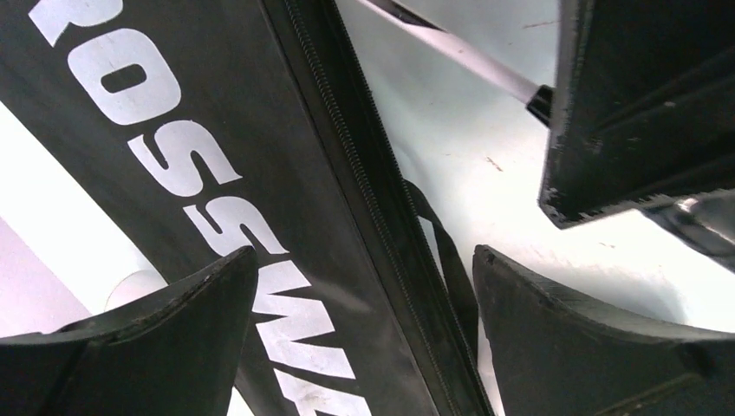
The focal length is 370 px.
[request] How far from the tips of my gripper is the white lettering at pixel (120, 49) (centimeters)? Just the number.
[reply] 15.0
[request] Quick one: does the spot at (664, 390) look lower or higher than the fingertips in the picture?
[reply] lower
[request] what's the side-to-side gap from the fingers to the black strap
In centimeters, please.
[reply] right 5.9
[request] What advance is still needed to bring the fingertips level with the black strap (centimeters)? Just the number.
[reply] 2.0
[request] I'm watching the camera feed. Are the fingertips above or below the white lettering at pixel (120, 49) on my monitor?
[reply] below
